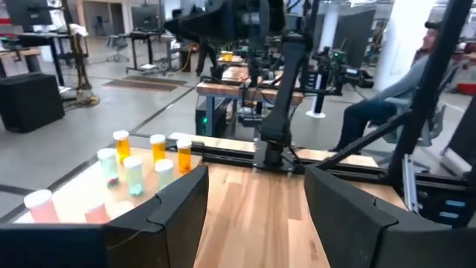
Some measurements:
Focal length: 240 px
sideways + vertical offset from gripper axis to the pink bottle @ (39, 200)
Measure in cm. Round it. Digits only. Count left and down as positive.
[25, 11]

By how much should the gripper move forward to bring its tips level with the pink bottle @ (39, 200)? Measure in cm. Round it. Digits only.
14

